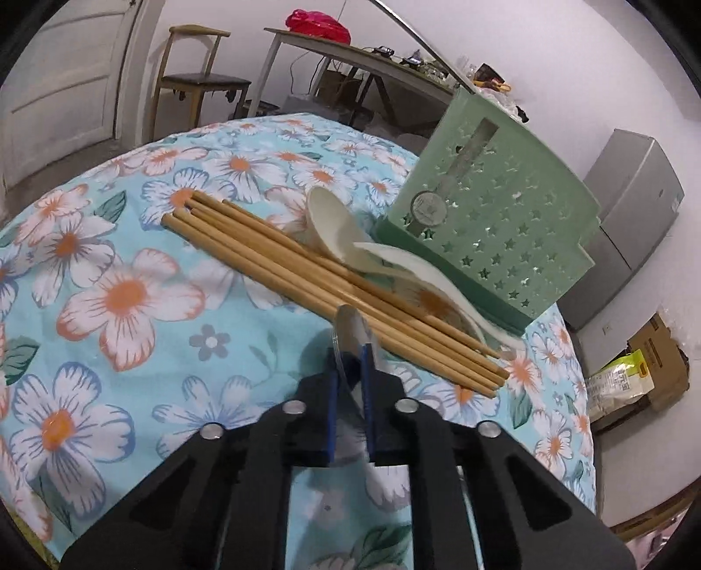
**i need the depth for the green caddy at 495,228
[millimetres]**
about 171 mm

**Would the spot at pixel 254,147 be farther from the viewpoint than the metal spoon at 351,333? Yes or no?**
yes

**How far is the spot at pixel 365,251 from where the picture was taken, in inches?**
about 6.5 in

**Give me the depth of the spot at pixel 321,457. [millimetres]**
about 64 mm

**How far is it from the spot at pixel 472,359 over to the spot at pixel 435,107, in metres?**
about 1.930 m

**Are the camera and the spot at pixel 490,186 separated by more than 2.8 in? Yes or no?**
yes

